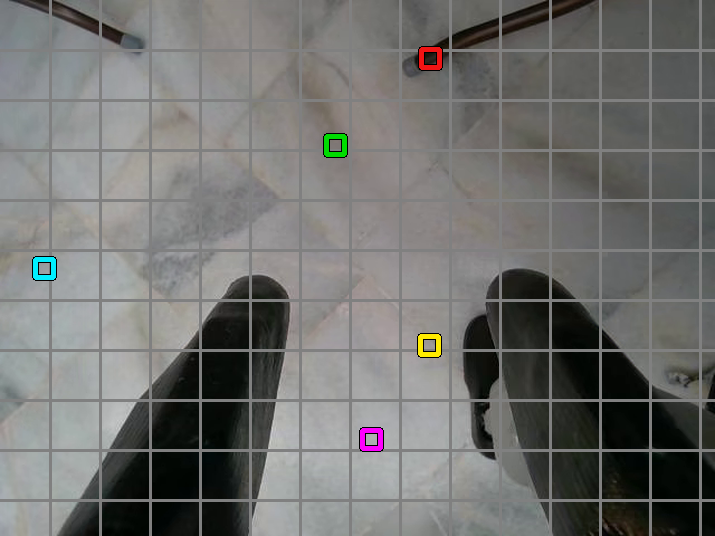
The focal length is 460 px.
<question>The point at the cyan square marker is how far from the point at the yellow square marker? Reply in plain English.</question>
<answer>approx 0.644 meters</answer>
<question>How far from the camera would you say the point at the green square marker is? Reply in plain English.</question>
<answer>Around 0.676 meters.</answer>
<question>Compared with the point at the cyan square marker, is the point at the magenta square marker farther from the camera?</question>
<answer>no</answer>
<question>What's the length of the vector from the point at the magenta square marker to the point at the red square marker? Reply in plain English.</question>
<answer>Close to 0.543 meters.</answer>
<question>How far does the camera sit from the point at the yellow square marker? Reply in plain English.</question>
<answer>Estimated at 0.645 meters.</answer>
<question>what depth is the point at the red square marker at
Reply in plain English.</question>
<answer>Somewhere near 0.627 meters.</answer>
